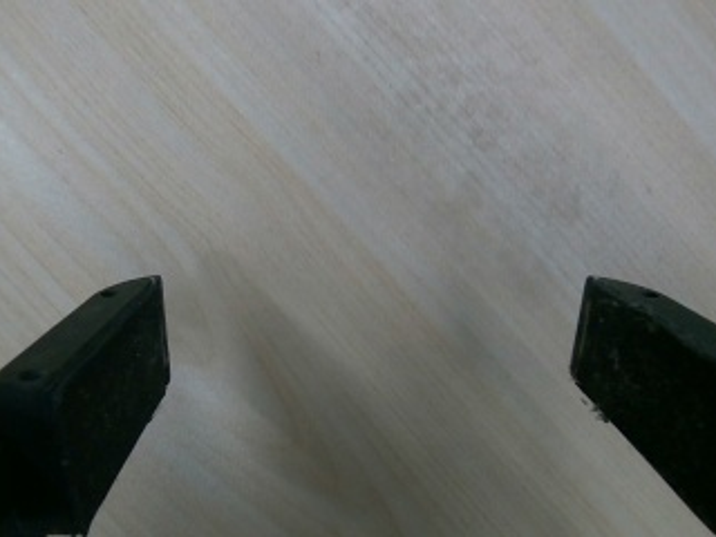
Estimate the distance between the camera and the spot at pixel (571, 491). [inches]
5

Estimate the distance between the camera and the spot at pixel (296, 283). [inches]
5

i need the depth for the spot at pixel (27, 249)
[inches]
5

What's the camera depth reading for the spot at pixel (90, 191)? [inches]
5

